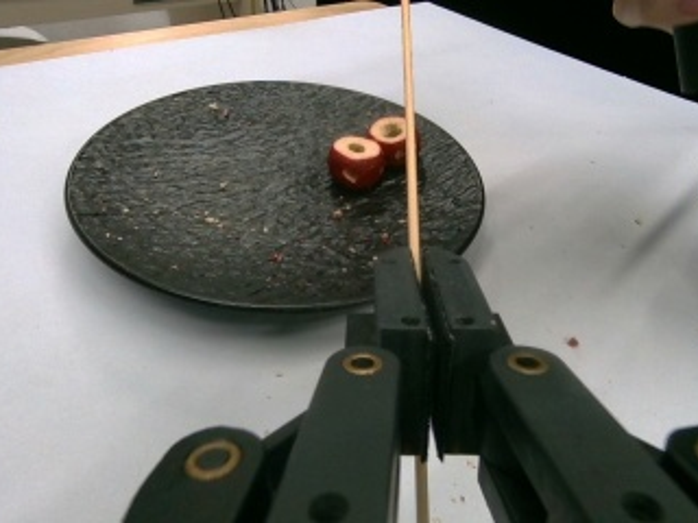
**From the plate at x=177, y=219, how far is pixel x=27, y=55, in centimeters? Leave out the unit.**
32.2

**From pixel x=651, y=238, how far is pixel x=603, y=295, in centimeters? Leave out the unit.**
7.0

**From pixel x=382, y=362, how far is pixel x=635, y=120, in centimeters? Leave out the unit.**
42.0

**From pixel x=51, y=428, how far is pixel x=251, y=186, in centimeters? Leave out the unit.**
14.3

**From the camera's point of view, how much farther is pixel x=651, y=238 than the plate at x=177, y=219, in centimeters? Leave out the unit.**
4.3

**Say the depth of pixel x=27, y=55. [centimeters] Leave out the unit.**
42.2

**depth check: pixel x=51, y=428 vs pixel x=635, y=120, which is farther**
pixel x=635, y=120

